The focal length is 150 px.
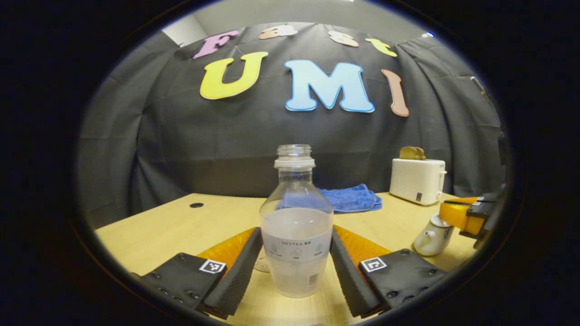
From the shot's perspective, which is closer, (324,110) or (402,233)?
(402,233)

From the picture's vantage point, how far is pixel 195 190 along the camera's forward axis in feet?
1.906

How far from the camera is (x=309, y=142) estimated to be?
527 millimetres

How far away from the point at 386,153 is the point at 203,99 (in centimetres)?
87.7

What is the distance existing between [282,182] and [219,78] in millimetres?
713

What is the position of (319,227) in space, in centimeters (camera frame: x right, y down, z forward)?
(2.2, 5.5, 10.2)

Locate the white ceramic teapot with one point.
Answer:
(432,235)

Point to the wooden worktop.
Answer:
[149,235]

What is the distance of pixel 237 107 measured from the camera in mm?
522

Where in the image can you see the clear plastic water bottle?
(297, 226)

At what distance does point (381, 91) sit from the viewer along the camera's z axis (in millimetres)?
503

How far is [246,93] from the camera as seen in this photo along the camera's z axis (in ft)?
1.693

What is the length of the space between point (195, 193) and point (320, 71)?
34.96 inches

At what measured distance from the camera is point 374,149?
20.75 inches

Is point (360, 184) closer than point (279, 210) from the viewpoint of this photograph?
No

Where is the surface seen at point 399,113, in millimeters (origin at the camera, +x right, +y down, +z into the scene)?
(525, -287, 512)

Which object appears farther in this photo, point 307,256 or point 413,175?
point 413,175

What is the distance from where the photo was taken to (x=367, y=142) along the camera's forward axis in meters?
0.524

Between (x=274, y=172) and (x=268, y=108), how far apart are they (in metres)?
0.283

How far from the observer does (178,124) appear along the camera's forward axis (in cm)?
53.0
